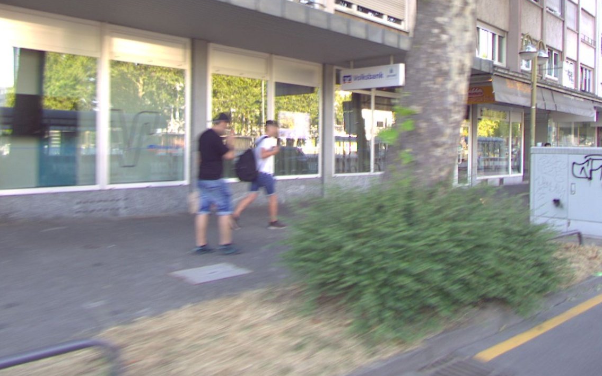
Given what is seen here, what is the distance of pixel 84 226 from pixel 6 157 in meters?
1.60

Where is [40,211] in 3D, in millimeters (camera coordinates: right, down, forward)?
(-3809, 328, 7708)

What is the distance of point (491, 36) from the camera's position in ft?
62.8

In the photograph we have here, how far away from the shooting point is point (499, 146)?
21006 mm

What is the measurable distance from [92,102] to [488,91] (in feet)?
38.6

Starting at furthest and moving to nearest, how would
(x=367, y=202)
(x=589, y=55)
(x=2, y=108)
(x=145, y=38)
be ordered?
(x=589, y=55)
(x=145, y=38)
(x=2, y=108)
(x=367, y=202)

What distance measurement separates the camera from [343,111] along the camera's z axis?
1359 cm

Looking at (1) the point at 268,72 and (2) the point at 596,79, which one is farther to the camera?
(2) the point at 596,79

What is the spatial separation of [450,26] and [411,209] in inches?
66.7

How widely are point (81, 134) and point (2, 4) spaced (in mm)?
2163

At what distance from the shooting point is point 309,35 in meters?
9.39

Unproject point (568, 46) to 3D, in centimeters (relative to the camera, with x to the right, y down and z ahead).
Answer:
(1297, -657, 2518)

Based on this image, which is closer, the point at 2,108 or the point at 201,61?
the point at 2,108

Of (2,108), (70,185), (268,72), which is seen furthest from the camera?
(268,72)

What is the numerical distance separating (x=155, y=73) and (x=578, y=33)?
2441 centimetres

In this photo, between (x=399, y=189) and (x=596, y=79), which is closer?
(x=399, y=189)

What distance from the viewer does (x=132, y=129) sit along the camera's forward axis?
9082 millimetres

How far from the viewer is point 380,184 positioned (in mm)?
4802

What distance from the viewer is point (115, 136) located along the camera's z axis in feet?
28.0

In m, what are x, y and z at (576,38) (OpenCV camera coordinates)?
(13.86, -7.24, 26.14)

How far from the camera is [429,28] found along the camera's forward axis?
4.87m

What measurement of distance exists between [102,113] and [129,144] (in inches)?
34.8

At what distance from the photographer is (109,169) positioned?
8.81 m
